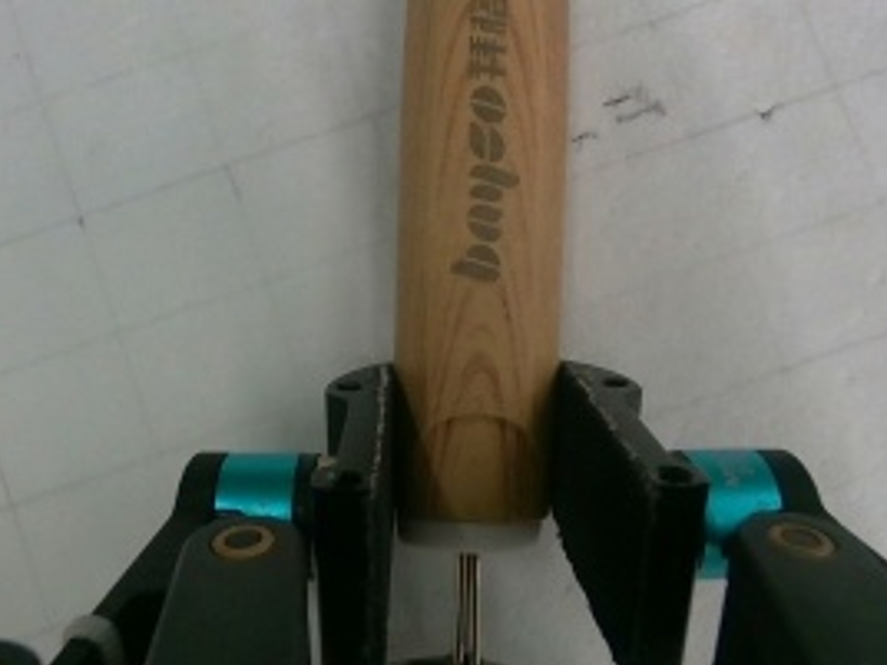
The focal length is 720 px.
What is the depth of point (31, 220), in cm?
11.2
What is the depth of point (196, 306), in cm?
11.2
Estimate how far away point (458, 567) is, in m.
0.095
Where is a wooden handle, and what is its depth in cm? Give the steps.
Location: (484, 44)
Endpoints: (401, 259), (560, 264)
Size in pixels = sqrt((560 - 401)^2 + (264 - 259)^2) = 159 px
Real size: about 2.0 cm
Distance from the camera = focal length * real size / size in pixels = 720 * 2.0 / 159 = 9.1 cm
